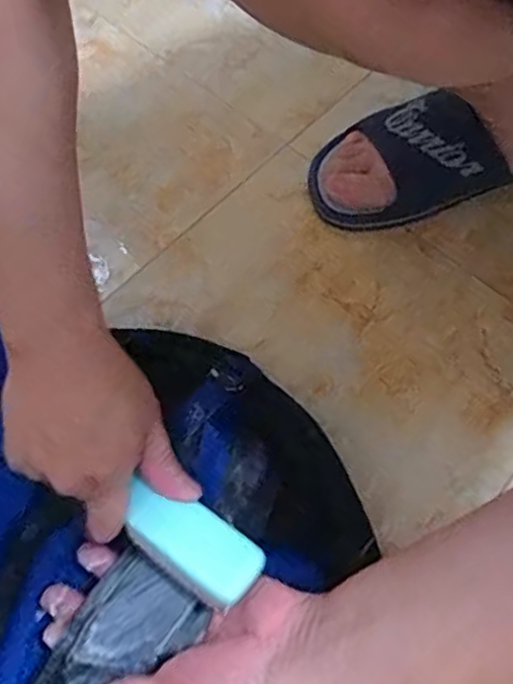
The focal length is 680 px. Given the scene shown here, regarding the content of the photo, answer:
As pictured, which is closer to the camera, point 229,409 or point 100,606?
point 100,606

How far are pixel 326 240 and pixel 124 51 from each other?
28.8 centimetres

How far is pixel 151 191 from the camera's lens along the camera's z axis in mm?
573

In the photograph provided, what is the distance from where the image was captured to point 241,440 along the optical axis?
0.423 meters

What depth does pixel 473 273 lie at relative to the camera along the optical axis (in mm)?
565

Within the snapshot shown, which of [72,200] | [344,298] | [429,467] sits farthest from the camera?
[344,298]

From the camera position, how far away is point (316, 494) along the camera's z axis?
16.97 inches

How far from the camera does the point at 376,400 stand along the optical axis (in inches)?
20.03

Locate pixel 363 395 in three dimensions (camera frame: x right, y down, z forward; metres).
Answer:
(0.075, 0.036, 0.508)

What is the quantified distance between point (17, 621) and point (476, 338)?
371 millimetres

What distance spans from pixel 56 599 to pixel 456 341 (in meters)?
0.333

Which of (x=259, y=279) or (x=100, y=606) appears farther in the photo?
(x=259, y=279)

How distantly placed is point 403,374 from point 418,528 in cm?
10.6

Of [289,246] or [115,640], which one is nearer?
[115,640]

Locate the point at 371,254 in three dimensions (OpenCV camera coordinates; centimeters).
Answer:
(9.3, -7.4, 56.6)

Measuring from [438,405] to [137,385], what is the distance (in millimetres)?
239

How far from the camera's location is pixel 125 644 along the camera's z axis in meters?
0.372

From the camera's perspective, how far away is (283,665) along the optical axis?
0.333 metres

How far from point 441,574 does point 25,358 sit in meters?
0.231

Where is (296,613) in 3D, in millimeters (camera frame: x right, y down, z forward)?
(18, 128, 350)

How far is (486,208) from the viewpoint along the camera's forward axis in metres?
0.589

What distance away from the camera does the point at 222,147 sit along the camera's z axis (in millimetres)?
596

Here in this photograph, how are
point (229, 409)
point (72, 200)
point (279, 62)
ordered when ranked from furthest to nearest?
point (279, 62) > point (229, 409) > point (72, 200)
